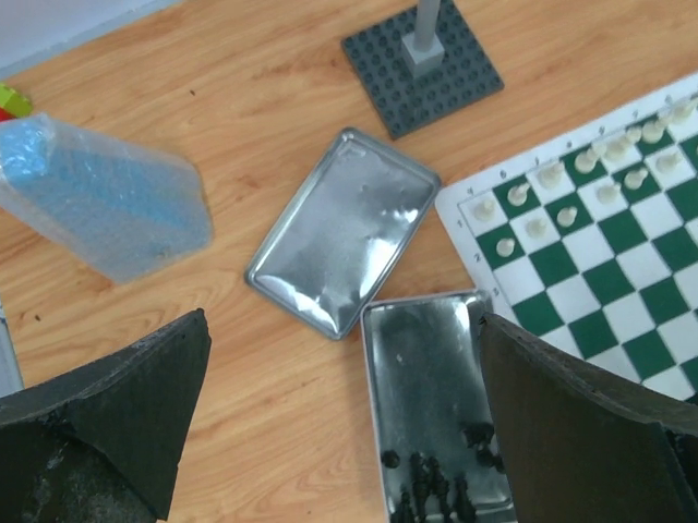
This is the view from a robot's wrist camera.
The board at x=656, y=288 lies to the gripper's right.
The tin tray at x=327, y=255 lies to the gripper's left.
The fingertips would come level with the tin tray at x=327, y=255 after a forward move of 22.2 centimetres.
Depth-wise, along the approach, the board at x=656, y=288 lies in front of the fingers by 17.9 centimetres.
